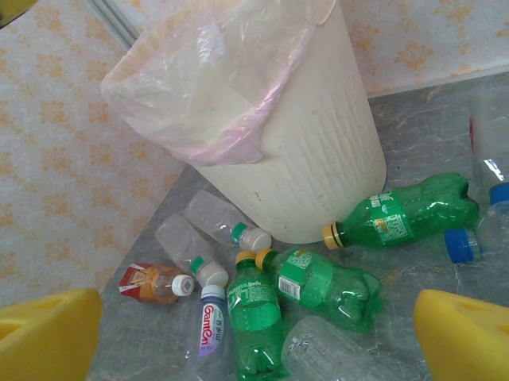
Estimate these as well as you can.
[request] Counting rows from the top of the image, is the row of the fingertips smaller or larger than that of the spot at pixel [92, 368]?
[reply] smaller
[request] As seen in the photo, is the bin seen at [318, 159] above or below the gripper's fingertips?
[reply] above
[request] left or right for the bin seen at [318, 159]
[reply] right
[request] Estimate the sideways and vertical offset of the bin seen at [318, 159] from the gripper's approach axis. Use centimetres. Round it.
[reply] 6 centimetres right, then 4 centimetres down
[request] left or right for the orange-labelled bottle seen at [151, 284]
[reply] left
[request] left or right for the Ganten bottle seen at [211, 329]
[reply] left
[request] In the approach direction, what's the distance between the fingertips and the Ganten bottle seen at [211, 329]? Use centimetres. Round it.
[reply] about 19 centimetres
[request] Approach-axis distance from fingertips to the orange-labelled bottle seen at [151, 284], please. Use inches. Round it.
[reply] about 11 inches
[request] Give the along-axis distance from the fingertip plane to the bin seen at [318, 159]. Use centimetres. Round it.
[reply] about 24 centimetres
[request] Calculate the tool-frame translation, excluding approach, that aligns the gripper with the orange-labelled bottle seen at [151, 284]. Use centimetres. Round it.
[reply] 16 centimetres left, then 26 centimetres down
